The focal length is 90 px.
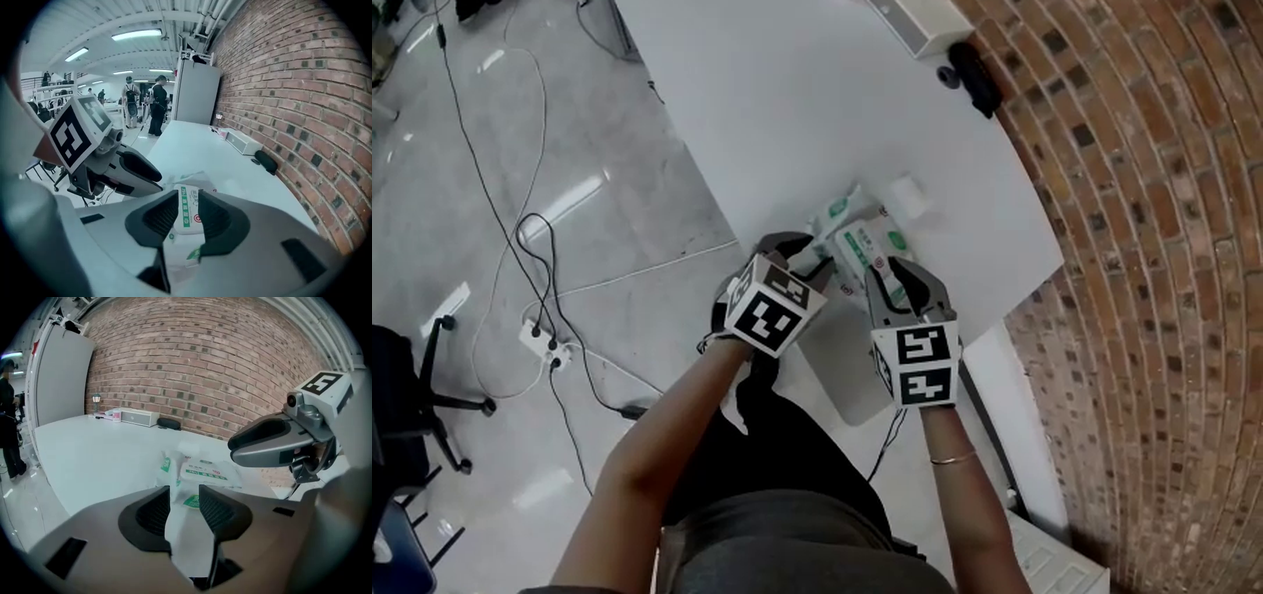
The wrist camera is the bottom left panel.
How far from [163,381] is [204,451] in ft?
1.711

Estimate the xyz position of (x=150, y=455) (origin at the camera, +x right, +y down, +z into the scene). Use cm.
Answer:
(-10.1, 3.2, 24.2)

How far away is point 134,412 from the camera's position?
45.9cm

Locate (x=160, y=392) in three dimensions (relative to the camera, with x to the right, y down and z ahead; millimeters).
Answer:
(-167, -350, 531)

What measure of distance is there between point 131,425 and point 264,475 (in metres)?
1.207

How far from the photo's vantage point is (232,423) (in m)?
0.563

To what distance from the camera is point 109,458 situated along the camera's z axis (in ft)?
0.593

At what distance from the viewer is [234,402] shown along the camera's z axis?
0.510 meters

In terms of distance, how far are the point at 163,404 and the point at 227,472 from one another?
561mm

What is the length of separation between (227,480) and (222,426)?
50.5 centimetres

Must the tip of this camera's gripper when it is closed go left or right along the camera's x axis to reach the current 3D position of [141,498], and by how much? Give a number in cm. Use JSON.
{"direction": "left", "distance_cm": 4.9}

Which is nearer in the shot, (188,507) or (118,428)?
(188,507)

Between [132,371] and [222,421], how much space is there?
763 millimetres

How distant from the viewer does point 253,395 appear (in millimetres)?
475

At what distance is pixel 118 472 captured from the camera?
155mm

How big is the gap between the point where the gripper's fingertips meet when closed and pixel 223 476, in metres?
0.081

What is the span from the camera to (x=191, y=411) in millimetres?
562

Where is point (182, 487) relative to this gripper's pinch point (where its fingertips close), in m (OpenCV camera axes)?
(-0.012, 0.011, 0.011)

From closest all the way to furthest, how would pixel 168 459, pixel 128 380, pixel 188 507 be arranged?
pixel 188 507 < pixel 168 459 < pixel 128 380

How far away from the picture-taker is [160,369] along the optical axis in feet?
1.542

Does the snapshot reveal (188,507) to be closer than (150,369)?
Yes

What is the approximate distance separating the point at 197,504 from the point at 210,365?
69.4cm

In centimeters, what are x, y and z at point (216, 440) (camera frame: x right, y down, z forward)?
(19.1, -2.2, 53.3)

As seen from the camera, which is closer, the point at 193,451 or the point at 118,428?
the point at 193,451

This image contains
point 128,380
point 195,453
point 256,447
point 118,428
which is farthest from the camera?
point 128,380

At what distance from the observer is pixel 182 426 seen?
603mm

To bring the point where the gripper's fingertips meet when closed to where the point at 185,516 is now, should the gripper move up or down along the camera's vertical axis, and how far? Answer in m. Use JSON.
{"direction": "down", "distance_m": 0.055}
